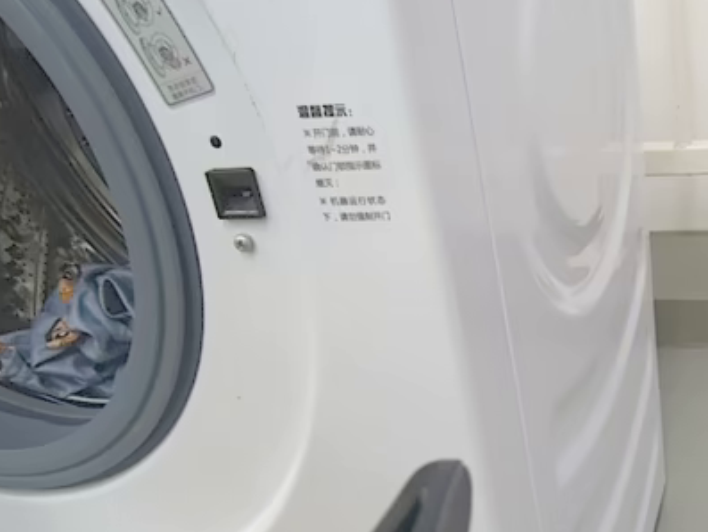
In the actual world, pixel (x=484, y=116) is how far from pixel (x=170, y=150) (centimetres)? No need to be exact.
13 cm
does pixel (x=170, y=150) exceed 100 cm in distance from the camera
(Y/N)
N
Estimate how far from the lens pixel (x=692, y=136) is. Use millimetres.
1086 mm
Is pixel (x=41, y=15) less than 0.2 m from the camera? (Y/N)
N
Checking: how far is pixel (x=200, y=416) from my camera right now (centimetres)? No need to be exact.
47 cm
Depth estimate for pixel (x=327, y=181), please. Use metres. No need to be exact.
0.35 m
